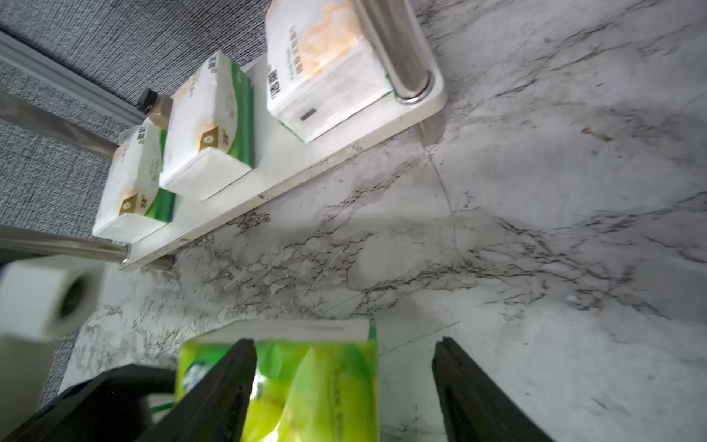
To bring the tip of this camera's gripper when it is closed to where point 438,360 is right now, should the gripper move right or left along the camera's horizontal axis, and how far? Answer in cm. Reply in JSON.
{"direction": "right", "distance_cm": 3.6}

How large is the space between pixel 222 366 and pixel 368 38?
0.183 metres

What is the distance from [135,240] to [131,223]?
59 mm

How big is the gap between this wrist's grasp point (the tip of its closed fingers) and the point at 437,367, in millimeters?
36

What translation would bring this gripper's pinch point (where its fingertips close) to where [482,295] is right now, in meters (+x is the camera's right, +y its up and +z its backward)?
(0.105, -0.006, -0.092)

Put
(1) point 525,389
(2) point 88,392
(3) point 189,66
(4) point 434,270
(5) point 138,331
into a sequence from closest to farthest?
(2) point 88,392 → (1) point 525,389 → (4) point 434,270 → (5) point 138,331 → (3) point 189,66

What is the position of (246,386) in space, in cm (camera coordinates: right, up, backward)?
(-3.5, -5.7, -8.9)

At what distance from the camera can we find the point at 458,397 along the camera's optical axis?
3.26 inches

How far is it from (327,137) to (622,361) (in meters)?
0.244

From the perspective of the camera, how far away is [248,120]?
290 mm

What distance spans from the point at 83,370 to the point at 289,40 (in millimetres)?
711

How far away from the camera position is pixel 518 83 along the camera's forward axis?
0.710 feet

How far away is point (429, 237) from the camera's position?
220 mm

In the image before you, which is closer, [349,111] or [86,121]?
[349,111]

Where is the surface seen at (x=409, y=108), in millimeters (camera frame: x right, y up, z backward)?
(51, 76, -191)

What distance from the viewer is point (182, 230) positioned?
318 millimetres

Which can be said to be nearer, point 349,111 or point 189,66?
point 349,111

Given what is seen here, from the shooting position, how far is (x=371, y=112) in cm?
20.9

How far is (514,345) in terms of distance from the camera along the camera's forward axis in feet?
0.557

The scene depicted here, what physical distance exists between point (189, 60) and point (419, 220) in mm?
620

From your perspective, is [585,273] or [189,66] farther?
[189,66]

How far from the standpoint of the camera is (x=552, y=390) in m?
0.154

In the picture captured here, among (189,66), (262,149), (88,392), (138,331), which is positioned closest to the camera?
(88,392)

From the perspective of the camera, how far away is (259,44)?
0.493 meters

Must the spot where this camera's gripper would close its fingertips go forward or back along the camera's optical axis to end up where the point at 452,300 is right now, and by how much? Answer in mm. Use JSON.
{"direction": "forward", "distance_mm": 102}

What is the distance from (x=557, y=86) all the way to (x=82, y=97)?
0.976 m

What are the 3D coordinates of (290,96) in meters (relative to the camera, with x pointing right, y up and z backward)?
(-0.041, 0.084, -0.189)
